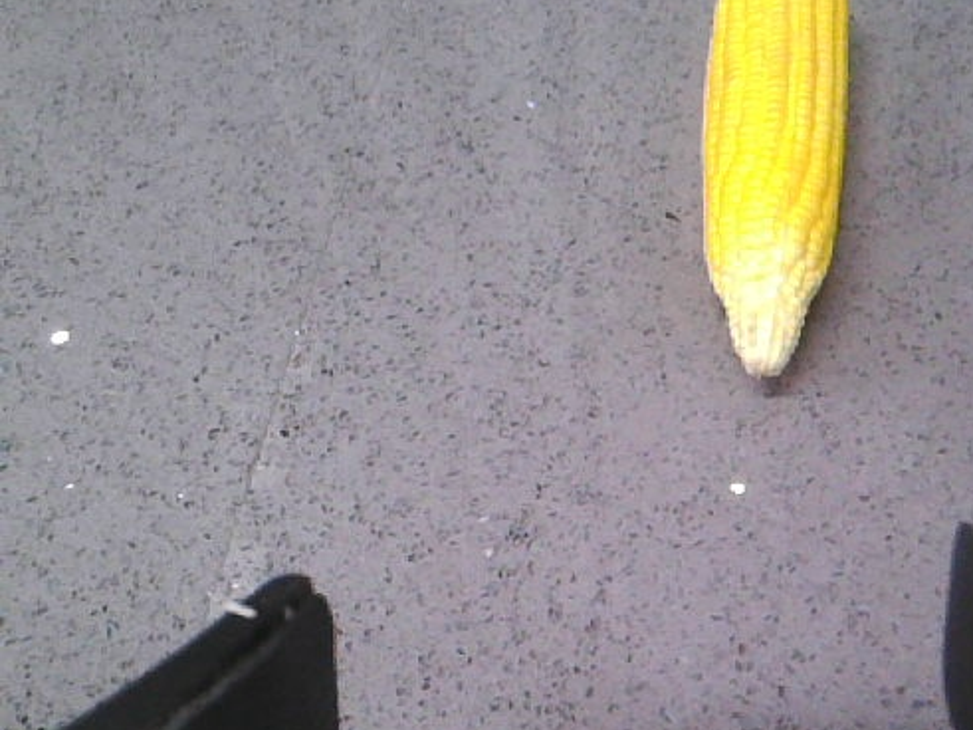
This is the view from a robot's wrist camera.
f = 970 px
tool-frame move to the corn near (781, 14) ... 4.9 centimetres right, 6.7 centimetres up and 26.9 centimetres forward.
